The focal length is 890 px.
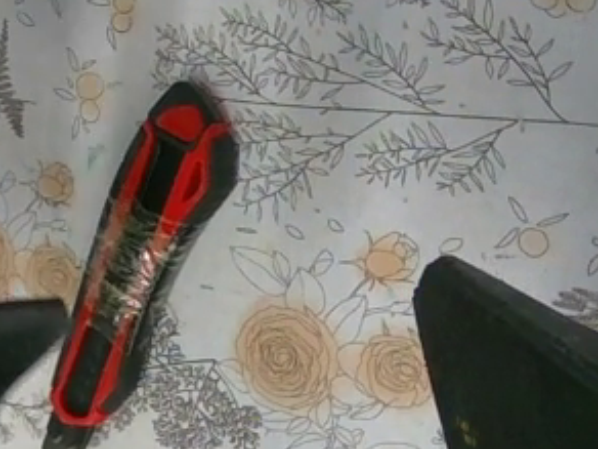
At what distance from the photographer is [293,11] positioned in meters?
0.306

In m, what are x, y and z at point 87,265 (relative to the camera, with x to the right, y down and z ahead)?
(-0.083, 0.016, 0.340)

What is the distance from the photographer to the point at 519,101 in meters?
0.286

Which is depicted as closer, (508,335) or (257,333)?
(508,335)

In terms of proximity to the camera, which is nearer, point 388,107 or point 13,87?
point 388,107

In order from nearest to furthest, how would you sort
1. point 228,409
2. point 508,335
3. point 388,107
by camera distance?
point 508,335 → point 388,107 → point 228,409

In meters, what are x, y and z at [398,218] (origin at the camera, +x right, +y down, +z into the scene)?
(0.032, -0.003, 0.307)

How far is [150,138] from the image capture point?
31.7 centimetres

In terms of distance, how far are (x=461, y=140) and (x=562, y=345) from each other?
191mm

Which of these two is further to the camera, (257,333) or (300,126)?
(257,333)

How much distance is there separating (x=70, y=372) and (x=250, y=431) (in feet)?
0.246

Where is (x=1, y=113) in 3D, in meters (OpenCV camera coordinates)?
(-0.126, -0.047, 0.360)

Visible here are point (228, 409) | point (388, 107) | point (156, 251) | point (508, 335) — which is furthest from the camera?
point (228, 409)

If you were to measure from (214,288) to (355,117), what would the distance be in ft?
0.281

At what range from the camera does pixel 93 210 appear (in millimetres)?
352

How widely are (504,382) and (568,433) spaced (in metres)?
0.017

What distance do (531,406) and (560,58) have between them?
19.0cm

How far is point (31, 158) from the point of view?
358mm

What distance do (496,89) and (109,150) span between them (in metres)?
0.148

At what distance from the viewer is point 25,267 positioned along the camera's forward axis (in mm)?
369

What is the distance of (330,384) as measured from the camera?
32.8 centimetres

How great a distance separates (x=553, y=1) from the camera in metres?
0.277

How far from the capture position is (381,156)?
0.305 meters
